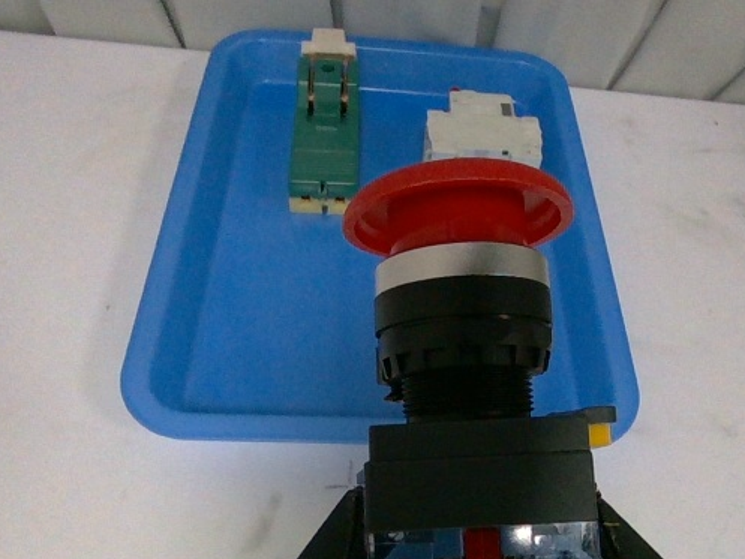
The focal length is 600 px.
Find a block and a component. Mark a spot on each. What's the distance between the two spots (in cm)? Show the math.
Block: at (484, 131), depth: about 39.2 cm
Component: at (321, 126), depth: about 38.7 cm
Difference in the image plane: about 10.7 cm
Depth difference = 39.2 - 38.7 = 0.5 cm
Total distance = sqrt(difference in the image plane^2 + depth difference^2) = sqrt(10.7^2 + 0.5^2) = 10.7 cm
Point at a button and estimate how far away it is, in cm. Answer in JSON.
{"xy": [462, 315], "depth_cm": 8.3}
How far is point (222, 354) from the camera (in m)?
0.332
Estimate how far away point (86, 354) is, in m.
0.327
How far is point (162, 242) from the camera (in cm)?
32.6
